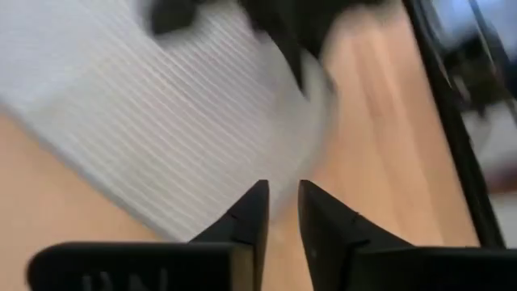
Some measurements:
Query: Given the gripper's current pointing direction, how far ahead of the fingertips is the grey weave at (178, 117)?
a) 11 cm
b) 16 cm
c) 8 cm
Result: a
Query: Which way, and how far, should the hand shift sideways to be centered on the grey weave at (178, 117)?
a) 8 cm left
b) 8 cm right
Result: a
